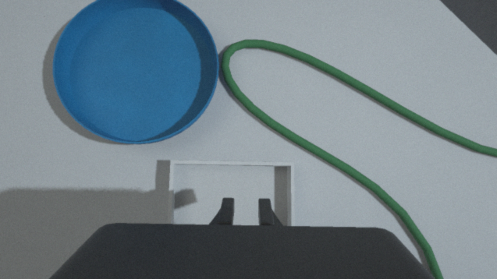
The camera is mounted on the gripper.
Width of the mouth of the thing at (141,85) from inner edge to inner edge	106 mm
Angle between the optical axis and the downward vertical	10°
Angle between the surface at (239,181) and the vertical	90°
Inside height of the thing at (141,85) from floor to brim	14 mm
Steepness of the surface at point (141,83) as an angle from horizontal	0°
